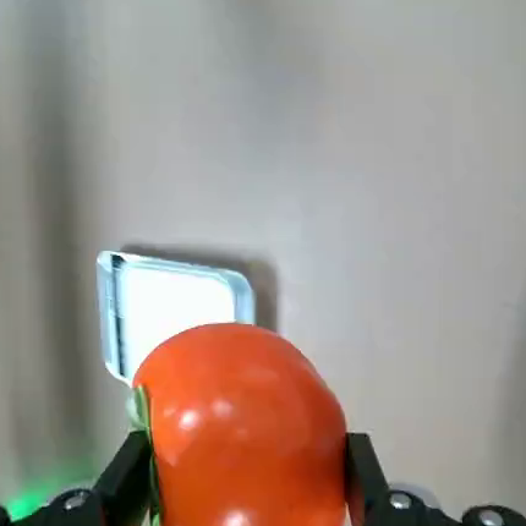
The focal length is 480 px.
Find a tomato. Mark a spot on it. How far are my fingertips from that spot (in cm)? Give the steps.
Where the fingertips would meet: at (252, 448), depth ≈ 15.6 cm
Tomato: at (247, 423), depth ≈ 12.7 cm
Forward = object depth − fingertip depth = 12.7 − 15.6 = -2.9 cm
Right of the fingertips ≈ 0.0 cm
Down from the fingertips ≈ -1.7 cm
Total distance = √(forward² + right² + down²) = √((-2.9)² + 0.0² + (-1.7)²) = 3.4 cm
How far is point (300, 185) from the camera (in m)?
0.387
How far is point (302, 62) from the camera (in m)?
0.364
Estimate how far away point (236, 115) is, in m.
0.405
